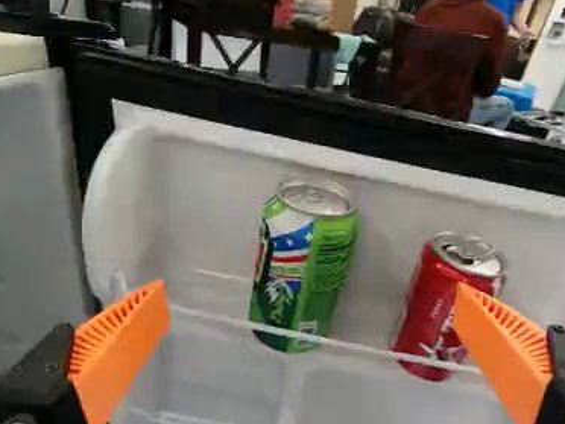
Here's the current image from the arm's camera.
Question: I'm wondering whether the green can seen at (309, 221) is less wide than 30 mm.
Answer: no

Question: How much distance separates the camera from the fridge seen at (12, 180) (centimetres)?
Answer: 28.9 cm

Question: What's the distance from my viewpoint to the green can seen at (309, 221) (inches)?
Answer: 8.4 in

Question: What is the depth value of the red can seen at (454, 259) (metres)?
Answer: 0.245 m

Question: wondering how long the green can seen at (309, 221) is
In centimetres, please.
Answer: 10.2 cm

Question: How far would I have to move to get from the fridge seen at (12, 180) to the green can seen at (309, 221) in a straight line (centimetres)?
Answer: 25.3 cm

